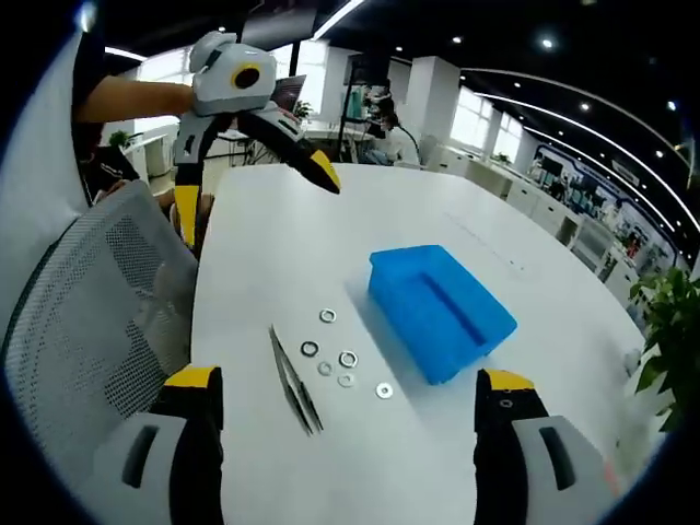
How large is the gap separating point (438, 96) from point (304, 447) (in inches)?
186.24

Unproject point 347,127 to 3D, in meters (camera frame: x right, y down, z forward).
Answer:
(-0.056, -1.454, 2.087)

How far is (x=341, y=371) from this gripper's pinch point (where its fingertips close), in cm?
9.4

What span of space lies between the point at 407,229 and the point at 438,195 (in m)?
0.350

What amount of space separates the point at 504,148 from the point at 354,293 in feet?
21.656

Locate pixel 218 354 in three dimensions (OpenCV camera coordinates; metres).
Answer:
(-0.136, 0.089, 0.193)

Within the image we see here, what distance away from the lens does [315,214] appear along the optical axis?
1.506 ft

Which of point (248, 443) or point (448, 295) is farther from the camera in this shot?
point (448, 295)

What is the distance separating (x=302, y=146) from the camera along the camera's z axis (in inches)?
8.15

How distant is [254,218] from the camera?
0.418 m

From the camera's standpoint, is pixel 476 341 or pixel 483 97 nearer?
pixel 476 341

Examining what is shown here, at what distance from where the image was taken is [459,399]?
0.193m

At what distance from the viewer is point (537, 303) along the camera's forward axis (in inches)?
13.41

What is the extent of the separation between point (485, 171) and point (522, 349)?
10.393 ft

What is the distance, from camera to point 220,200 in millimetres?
468

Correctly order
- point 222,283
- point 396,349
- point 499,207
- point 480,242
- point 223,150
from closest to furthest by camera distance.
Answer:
1. point 396,349
2. point 222,283
3. point 480,242
4. point 499,207
5. point 223,150

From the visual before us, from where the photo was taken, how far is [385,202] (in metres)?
0.570

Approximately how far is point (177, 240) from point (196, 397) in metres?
0.282

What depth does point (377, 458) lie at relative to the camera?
14.3 centimetres

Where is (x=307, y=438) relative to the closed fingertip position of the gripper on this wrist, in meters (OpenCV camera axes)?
(-0.041, 0.080, 0.026)

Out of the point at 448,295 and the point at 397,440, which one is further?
the point at 448,295

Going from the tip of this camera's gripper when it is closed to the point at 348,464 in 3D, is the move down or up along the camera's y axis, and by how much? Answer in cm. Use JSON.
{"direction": "down", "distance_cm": 9.8}

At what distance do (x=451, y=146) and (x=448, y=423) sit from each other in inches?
201.61

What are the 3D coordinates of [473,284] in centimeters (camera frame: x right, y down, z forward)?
(15.9, 2.3, 27.5)

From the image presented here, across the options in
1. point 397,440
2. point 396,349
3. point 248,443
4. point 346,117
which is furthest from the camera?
point 346,117

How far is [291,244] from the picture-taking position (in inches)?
14.32

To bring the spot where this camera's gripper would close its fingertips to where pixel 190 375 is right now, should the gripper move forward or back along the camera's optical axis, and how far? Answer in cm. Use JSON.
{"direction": "back", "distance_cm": 4.7}
